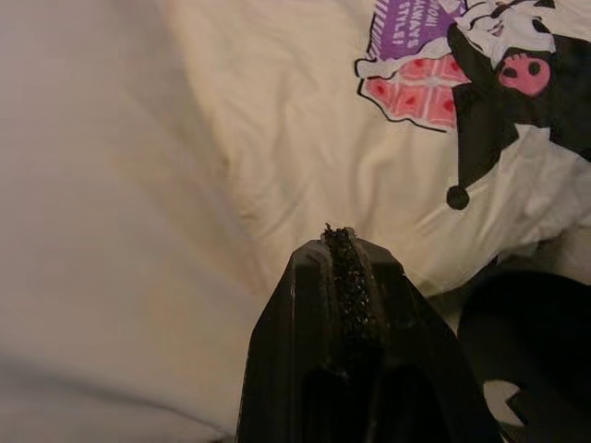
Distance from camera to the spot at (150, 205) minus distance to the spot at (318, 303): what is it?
~9.3 centimeters.
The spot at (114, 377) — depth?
~14.7 centimeters.
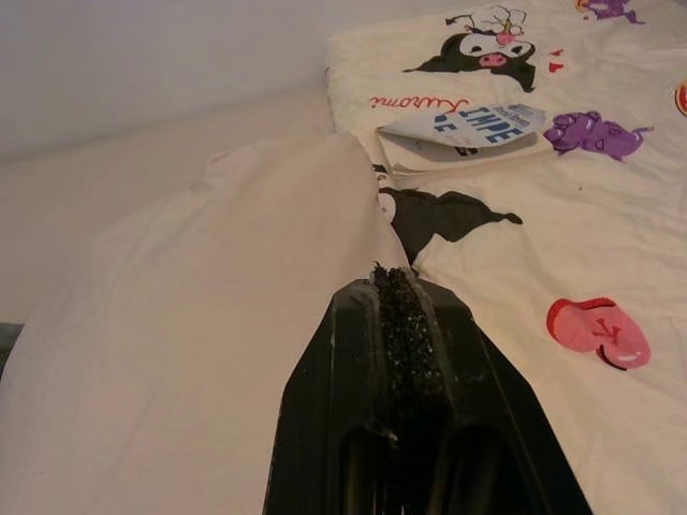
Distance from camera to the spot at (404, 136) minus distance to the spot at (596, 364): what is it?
~26.7 centimeters.
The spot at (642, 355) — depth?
~32.9 centimeters.
